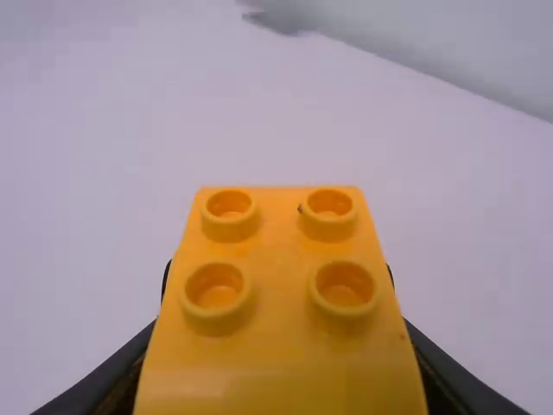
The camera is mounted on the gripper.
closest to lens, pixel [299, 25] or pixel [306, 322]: pixel [306, 322]
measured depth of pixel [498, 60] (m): 0.324
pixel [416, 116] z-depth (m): 0.298
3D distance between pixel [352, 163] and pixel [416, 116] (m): 0.094
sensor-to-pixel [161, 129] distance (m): 0.258
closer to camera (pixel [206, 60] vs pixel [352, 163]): pixel [352, 163]
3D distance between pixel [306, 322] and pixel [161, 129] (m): 0.234
